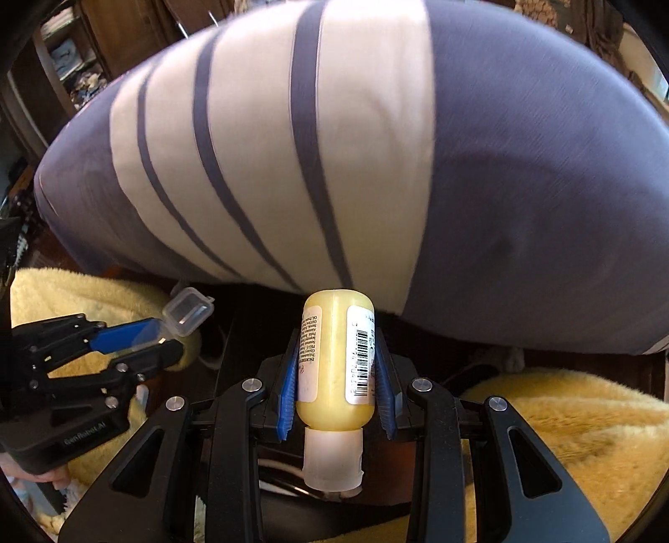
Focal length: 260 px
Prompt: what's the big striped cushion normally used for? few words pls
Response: resting or leaning on

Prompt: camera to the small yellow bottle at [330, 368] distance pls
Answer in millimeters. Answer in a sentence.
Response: Measured from the camera, the small yellow bottle at [330, 368] is 88 millimetres away.

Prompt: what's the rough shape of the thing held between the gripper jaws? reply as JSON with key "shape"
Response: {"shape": "cylindrical"}

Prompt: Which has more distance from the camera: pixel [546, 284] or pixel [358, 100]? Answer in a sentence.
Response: Between pixel [546, 284] and pixel [358, 100], the one that lies farther from the camera is pixel [546, 284].

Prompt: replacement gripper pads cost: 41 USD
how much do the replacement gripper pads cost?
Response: The replacement gripper pads cost 41 USD.

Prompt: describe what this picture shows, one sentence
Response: A black gripper with blue pads holds a small yellow bottle with a white cap in front of a striped purple and white cushion, with yellow fuzzy fabric on both sides and a second gripper at the left.

